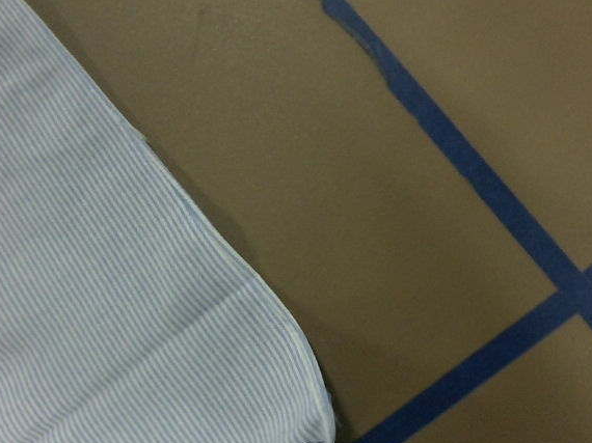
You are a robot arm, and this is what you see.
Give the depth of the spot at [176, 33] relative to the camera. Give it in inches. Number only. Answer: 7.9
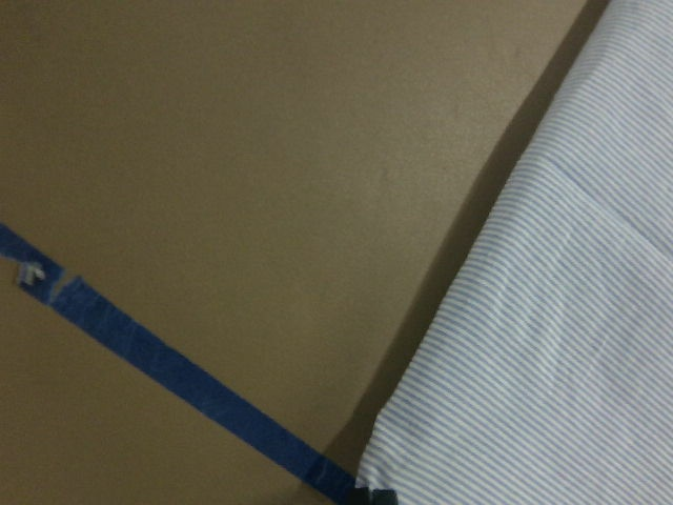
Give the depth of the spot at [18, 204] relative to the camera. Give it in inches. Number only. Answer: 5.4
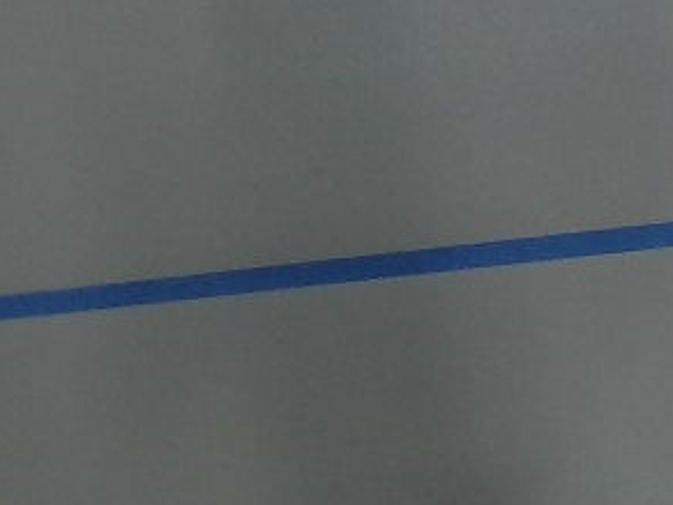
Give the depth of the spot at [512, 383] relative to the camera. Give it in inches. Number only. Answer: 16.4
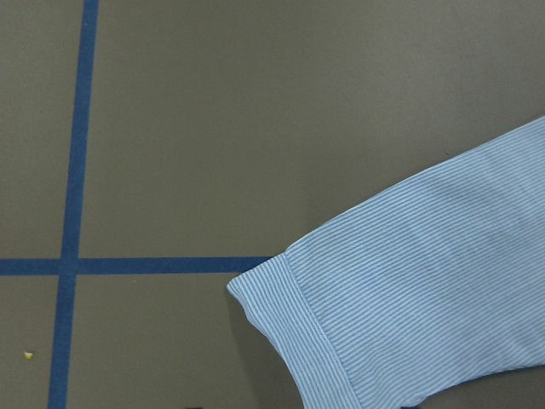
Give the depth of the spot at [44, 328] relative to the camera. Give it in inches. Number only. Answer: 9.1
